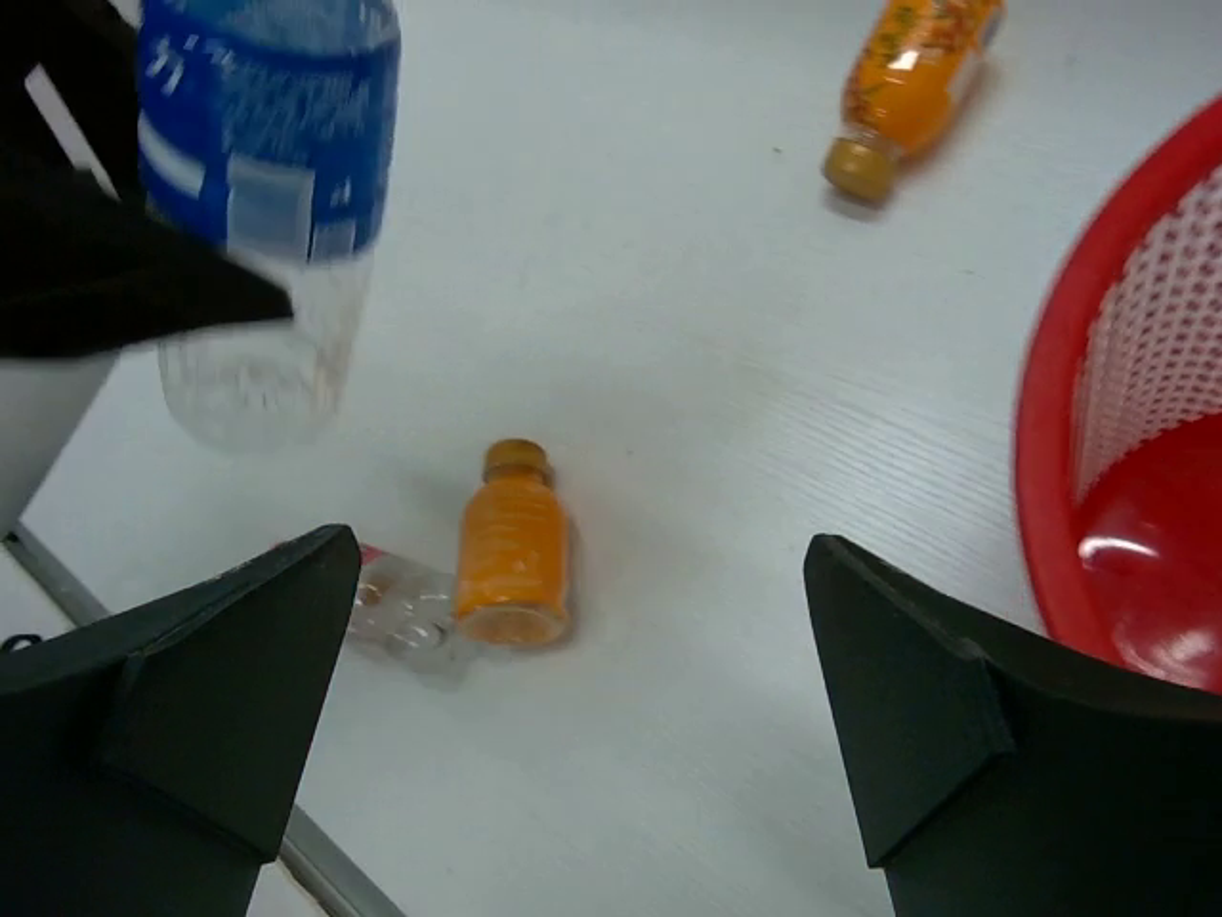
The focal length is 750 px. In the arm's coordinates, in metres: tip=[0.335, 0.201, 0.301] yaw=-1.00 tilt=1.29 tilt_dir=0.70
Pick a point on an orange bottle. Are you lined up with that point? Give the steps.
Orange bottle: pixel (909, 81)
Spot straight below the gripper: (802, 685)
Gap right in the picture ≈ 0.096 m
Gap up in the picture ≈ 0.314 m
Picture right, in the arm's axes = (cos(yaw), sin(yaw)) = (cos(-1.00), sin(-1.00)) = (0.540, -0.841)
Picture up, in the arm's axes = (-sin(yaw), cos(yaw)) = (0.841, 0.540)
Move = gap right × picture right + gap up × picture up = 0.096 × (0.540, -0.841) + 0.314 × (0.841, 0.540) = (0.316, 0.089) m
New position = tip + move = (0.335, 0.201) + (0.316, 0.089) = (0.651, 0.290) m
Length of the move = √(0.316² + 0.089²) = 0.328 m
Lined up (within 0.02 m)? 0.328 ≥ 0.02, so no
